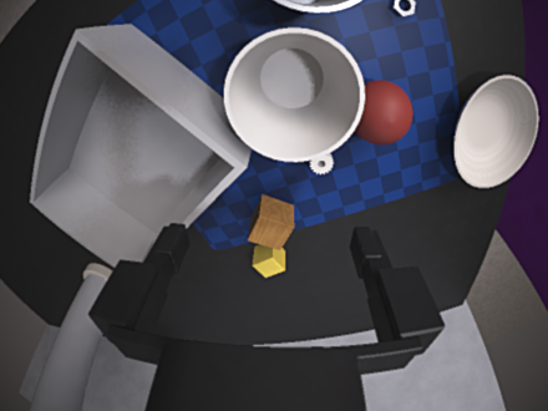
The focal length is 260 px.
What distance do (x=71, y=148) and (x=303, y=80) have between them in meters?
0.276

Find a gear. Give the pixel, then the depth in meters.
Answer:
(321,165), 0.249 meters

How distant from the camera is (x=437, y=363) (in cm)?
38.7

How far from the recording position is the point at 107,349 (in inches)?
24.11

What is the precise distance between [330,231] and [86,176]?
32.8cm

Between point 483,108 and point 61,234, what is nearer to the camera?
point 483,108

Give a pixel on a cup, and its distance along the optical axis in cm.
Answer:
(294, 95), 22.1 cm

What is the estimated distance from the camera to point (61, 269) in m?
0.435

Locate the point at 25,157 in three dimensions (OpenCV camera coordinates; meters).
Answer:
(-0.381, -0.068, 0.269)

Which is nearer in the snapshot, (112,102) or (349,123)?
(349,123)

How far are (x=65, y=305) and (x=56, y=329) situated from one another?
35.9 centimetres

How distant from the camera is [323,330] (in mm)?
496

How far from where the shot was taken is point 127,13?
173 millimetres

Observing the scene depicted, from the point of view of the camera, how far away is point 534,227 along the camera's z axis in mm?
402

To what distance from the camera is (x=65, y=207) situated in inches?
9.71

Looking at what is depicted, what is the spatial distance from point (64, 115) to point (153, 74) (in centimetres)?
11.0

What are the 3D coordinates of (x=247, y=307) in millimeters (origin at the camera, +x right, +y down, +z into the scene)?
(-48, 181, 443)

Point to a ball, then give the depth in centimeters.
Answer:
(384, 113), 17.7 centimeters

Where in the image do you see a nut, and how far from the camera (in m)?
[406, 0], 0.156 m

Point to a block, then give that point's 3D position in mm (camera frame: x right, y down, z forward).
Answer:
(272, 223), at (-2, 18, 268)

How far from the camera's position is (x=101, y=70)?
190mm

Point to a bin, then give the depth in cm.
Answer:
(130, 143), 25.5 cm
